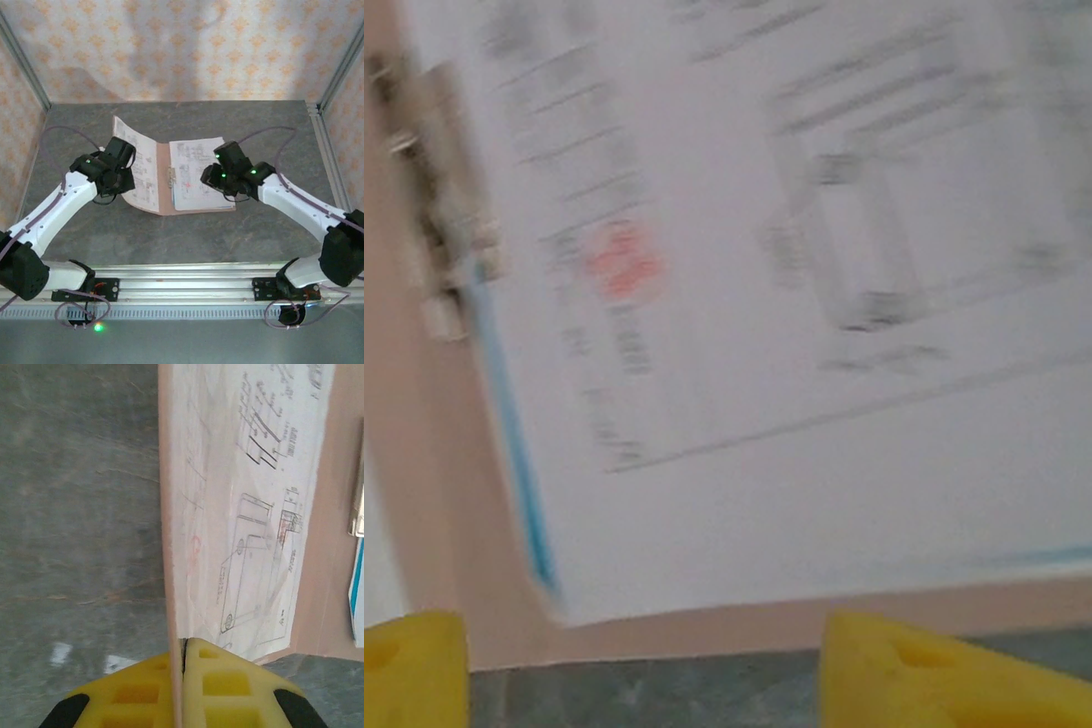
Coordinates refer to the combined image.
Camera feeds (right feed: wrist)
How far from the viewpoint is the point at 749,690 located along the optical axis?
24.3 centimetres

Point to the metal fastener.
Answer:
[433, 200]

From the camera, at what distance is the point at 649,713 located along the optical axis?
257mm

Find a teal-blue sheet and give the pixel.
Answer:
(506,447)

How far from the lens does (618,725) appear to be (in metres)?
0.262

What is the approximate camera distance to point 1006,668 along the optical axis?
80mm

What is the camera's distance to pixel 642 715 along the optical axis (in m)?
0.258

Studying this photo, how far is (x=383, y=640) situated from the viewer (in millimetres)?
81

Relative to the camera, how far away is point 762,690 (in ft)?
0.792

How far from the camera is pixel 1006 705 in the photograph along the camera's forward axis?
0.244 ft
